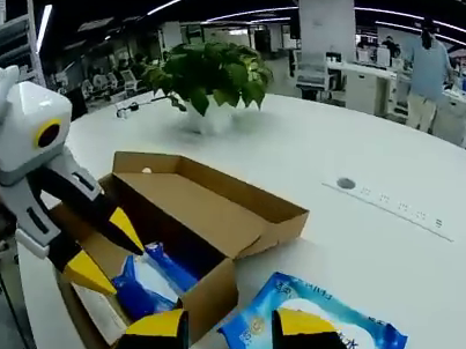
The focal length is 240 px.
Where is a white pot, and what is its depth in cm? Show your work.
Pixel: (216, 121)
Opposite edges: (186, 114), (233, 114)
Apparent span = 233 - 186 = 47 px
True span ≈ 14.4 cm
Depth = focal length * true span / apparent span = 240 * 14.4 / 47 = 73.5 cm
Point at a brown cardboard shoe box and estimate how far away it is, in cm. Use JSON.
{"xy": [213, 220], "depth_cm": 30.7}
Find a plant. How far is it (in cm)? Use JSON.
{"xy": [231, 73], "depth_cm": 55.8}
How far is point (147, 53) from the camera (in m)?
5.235
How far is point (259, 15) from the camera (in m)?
4.600
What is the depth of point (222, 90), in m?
0.599
